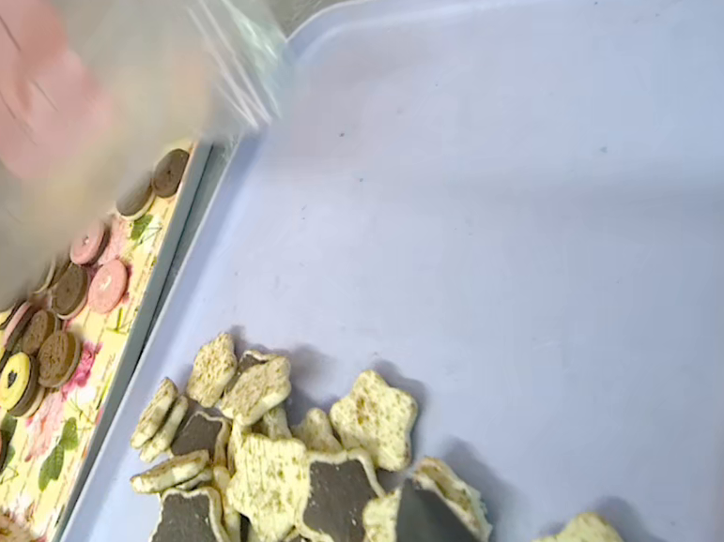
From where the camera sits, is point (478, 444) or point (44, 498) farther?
point (44, 498)

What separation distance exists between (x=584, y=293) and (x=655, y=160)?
1.71 inches

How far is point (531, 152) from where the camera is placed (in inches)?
9.56

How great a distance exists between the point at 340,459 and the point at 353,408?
18 millimetres

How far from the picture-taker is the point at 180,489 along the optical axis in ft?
0.766

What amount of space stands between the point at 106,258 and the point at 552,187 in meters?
0.259

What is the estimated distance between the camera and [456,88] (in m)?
0.272

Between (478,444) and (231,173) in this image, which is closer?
(478,444)

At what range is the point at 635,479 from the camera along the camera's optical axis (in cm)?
19.2

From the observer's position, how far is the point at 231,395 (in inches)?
9.79

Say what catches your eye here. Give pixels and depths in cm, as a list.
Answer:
- flower cookies (275, 484): 22.2 cm

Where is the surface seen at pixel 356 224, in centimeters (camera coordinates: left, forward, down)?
(0.5, 27.4, -1.9)

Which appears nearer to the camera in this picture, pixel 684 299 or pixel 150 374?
pixel 684 299

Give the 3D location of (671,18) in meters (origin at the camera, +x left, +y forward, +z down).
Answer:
(-0.097, 0.234, -0.080)

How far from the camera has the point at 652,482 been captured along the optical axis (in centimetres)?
19.0

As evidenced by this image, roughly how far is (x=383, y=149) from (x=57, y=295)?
0.226m

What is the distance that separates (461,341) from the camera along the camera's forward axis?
0.230 m

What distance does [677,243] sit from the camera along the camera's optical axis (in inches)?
8.17
